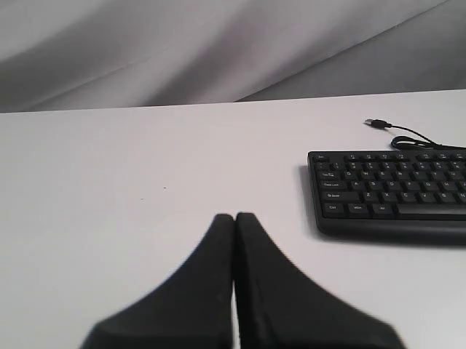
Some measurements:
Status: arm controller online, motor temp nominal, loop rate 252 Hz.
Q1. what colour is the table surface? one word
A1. White

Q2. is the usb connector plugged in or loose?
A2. Loose, not plugged in

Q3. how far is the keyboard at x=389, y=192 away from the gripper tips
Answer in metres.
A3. 0.305m

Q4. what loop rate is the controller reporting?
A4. The controller is reporting a loop rate of 252 Hz.

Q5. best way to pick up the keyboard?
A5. Grip it by its outer edges, avoid pressing the keys, and don't let the cable snag.

